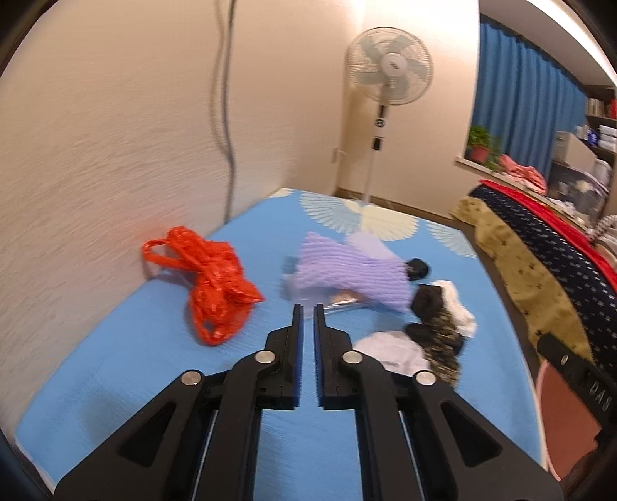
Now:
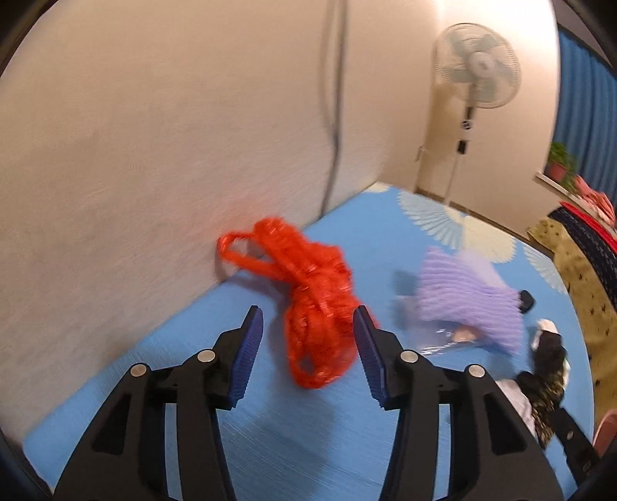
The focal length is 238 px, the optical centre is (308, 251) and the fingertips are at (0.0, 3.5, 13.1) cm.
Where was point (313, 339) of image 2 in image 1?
[209, 306]
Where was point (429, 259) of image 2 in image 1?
[307, 242]
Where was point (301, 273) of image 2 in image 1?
[199, 262]
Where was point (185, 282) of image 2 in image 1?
[122, 281]
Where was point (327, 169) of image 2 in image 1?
[226, 183]
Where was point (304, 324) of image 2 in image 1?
[202, 297]
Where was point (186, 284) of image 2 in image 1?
[123, 282]
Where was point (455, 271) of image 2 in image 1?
[330, 248]
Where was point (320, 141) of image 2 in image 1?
[215, 161]
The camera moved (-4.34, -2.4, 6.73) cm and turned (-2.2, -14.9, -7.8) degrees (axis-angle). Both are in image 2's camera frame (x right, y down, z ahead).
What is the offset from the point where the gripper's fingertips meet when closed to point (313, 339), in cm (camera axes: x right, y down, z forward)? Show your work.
Match in image 1: (209, 306)
Lens distortion: small
With the camera's turn undone = (209, 306) rotated by (2.2, 14.9, 7.8) degrees = (271, 284)
Disparity in y = 284 − 339 = -55 px
Pixels from centre = 284 − 251 = 33 px
Depth = (focal length × move down − pixels from centre × move ahead) ÷ disparity = (238 × (-2.4) − 33 × 6.73) ÷ (-55) = (-571.2 − 222.09) ÷ (-55) = -793.29 ÷ (-55) = 14.4 cm
Right of the camera ≈ 0.3 cm
Down from the camera ≈ 5.5 cm
From the fingertips = (right, down, depth) − fingertips = (0.3, 5.5, 14.4) − (0.0, 3.5, 13.1) = (0.3, 2.0, 1.3) cm
Is that point where the fingertips would close? no
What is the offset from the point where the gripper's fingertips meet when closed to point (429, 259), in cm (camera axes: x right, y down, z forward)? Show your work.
Match in image 1: (307, 242)
Lens distortion: too large to triangulate
Depth ≈ 21.1 cm
Right of the camera ≈ 11.8 cm
Down from the camera ≈ 0.7 cm
From the fingertips = (right, down, depth) − fingertips = (11.8, 0.7, 21.1) − (0.0, 3.5, 13.1) = (11.8, -2.8, 8.0) cm
Is that point where the fingertips would close? no
